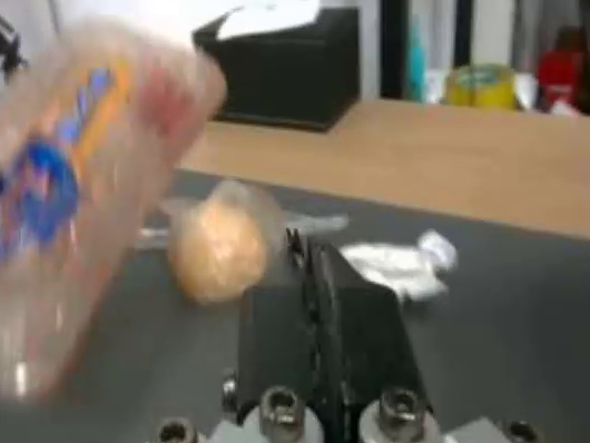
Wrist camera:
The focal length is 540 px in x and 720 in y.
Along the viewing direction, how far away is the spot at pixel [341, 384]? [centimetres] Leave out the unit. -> 9.8
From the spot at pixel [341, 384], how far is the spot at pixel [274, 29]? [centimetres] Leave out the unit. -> 66.2
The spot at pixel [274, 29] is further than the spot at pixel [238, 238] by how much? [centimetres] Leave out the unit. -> 29.5
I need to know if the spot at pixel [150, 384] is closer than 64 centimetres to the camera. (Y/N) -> Y
